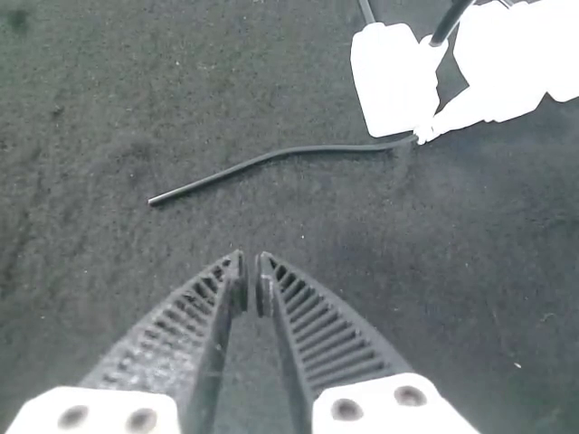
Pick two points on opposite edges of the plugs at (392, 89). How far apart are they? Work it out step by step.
Actual size ≈ 5.1 cm
Endpoints: (385, 136), (403, 23)
Apparent size = √((403 − 385)² + (136 − 23)²) = 114 px
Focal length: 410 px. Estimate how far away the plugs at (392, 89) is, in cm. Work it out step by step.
Distance = focal length × actual size ÷ apparent size = 410 × 5.1 ÷ 114 = 18.3 cm
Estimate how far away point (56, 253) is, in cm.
18.4
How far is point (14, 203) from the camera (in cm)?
19.6
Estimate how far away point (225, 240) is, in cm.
18.0
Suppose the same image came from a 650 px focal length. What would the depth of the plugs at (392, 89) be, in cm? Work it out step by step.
Distance = focal length × actual size ÷ apparent size = 650 × 5.1 ÷ 114 = 29.1 cm
